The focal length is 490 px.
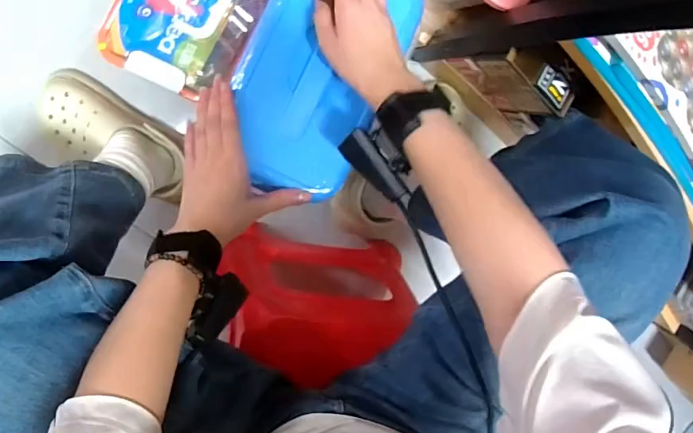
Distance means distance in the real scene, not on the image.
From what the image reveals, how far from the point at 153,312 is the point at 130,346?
3.1cm

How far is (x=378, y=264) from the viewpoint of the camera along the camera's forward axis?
0.710 m

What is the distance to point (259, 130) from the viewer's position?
448mm

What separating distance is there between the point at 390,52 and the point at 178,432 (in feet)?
1.165

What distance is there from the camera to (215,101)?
430mm

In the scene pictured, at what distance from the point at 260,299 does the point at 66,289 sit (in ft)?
0.885

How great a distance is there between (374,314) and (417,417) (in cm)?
16.7

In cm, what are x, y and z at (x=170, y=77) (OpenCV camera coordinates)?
(-20.4, -17.0, 54.3)

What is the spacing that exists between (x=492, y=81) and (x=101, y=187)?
0.489 meters

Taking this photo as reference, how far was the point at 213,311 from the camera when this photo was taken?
1.291 ft

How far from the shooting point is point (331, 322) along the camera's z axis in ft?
1.733

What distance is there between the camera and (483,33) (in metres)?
0.575

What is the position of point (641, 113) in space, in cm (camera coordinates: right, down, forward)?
(31.9, -10.8, 44.4)

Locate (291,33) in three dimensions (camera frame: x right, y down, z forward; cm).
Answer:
(-4.6, -17.5, 44.4)

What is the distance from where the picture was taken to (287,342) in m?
0.506

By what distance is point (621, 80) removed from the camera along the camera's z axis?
422mm

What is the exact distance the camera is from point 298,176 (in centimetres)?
46.6

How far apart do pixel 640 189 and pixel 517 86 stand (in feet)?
0.817
